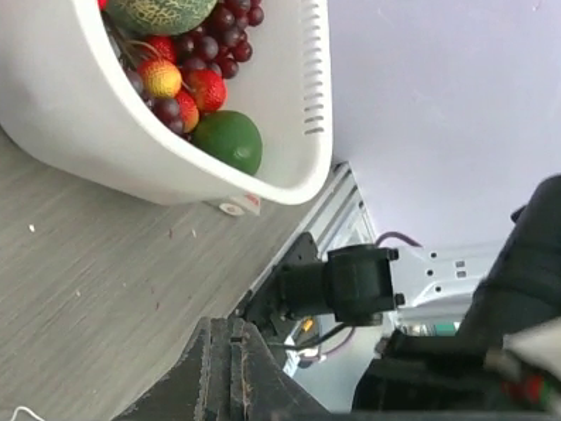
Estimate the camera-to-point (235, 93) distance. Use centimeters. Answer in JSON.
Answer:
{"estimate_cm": 55.8}
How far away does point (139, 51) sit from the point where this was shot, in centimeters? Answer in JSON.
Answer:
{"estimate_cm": 49.2}
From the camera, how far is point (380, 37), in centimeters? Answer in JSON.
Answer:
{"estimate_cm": 80.4}
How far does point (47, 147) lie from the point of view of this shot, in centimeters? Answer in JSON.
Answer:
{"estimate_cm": 38.0}
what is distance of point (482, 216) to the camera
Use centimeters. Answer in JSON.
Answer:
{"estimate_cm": 87.5}
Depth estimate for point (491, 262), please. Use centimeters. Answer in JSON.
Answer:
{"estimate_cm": 55.6}
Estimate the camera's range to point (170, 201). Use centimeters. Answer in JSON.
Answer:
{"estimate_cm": 49.5}
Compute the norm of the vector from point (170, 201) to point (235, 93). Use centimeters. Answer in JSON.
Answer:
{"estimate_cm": 13.5}
